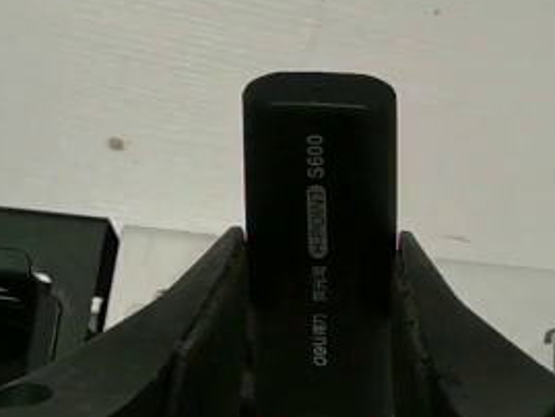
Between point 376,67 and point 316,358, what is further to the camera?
point 376,67

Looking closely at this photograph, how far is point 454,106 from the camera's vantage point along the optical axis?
1.146ft

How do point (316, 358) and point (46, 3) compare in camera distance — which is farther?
point (46, 3)

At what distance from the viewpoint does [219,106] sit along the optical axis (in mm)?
343

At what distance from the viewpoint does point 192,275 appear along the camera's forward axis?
0.410 feet

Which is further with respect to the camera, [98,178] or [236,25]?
[236,25]

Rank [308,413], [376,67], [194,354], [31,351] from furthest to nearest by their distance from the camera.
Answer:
[376,67], [31,351], [308,413], [194,354]

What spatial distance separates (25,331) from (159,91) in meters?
0.169

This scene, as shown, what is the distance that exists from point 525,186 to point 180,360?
275mm

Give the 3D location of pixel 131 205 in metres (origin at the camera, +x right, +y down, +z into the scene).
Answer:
(-0.057, -0.002, 0.329)

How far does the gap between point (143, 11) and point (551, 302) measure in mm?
232

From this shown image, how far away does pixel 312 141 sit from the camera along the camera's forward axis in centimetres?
12.8

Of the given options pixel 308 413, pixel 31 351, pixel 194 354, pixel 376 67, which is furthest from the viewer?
pixel 376 67

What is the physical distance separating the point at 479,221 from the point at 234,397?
0.774 ft

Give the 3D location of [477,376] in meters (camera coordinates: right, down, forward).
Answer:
(0.021, 0.018, 0.084)

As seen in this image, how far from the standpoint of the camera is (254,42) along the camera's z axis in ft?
1.158

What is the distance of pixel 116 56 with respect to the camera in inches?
13.68

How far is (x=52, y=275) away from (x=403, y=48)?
0.713 ft

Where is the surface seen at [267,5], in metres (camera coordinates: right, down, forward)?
(-0.004, -0.091, 0.359)

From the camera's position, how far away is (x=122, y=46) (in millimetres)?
349

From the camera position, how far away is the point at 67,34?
13.76 inches

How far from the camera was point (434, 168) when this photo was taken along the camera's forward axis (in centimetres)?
34.0
